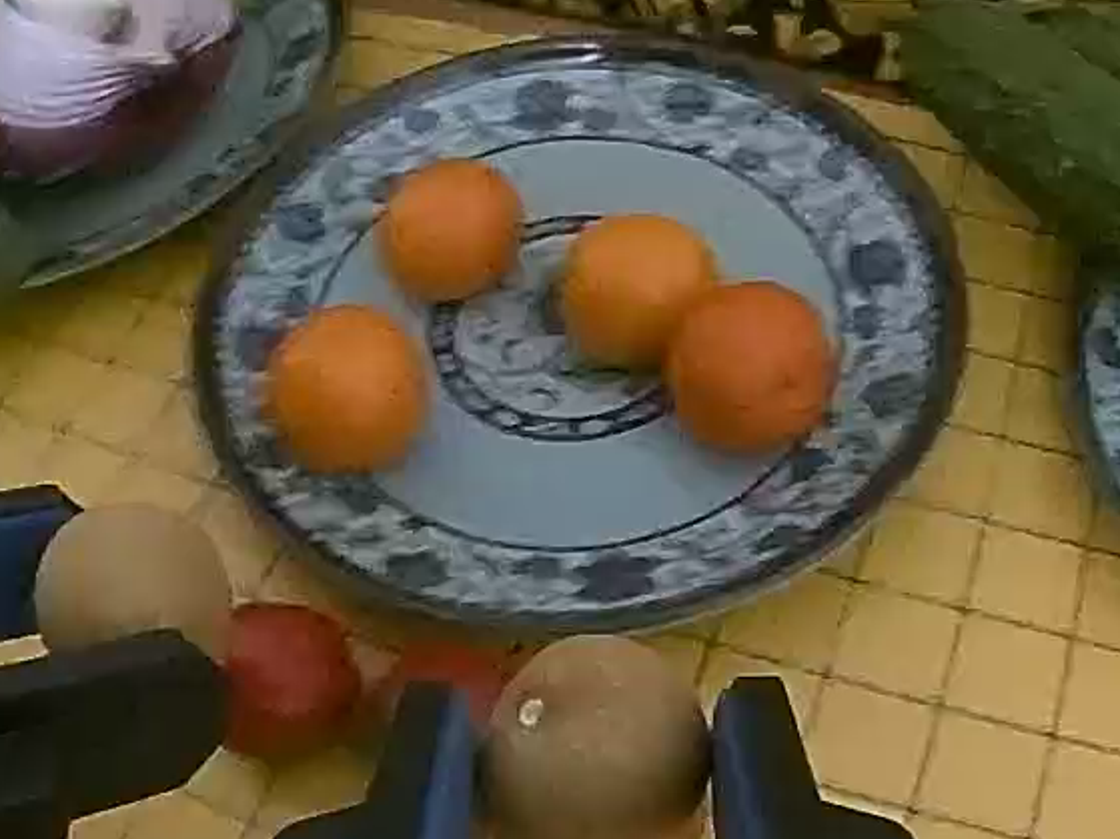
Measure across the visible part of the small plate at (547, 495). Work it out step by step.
Actual size ≈ 17.4 cm
Edges: (197, 334), (962, 334)
Size in the image = 962 − 197 = 765 px
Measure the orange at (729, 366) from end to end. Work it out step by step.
Actual size ≈ 3.4 cm
Edges: (666, 366), (836, 366)
Size in the image = 836 − 666 = 170 px
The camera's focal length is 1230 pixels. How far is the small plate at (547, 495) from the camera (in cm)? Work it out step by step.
Depth = focal length × actual size / size in the image = 1230 × 17.4 / 765 = 28.0 cm
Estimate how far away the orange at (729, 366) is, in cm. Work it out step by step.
Depth = focal length × actual size / size in the image = 1230 × 3.4 / 170 = 24.6 cm
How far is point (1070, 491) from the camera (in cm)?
25.6
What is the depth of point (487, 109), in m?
0.33
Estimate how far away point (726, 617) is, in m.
0.24
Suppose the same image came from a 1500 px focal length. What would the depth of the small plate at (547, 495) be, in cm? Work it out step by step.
Depth = focal length × actual size / size in the image = 1500 × 17.4 / 765 = 34.1 cm
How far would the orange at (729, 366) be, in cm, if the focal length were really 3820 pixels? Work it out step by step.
Depth = focal length × actual size / size in the image = 3820 × 3.4 / 170 = 76.4 cm
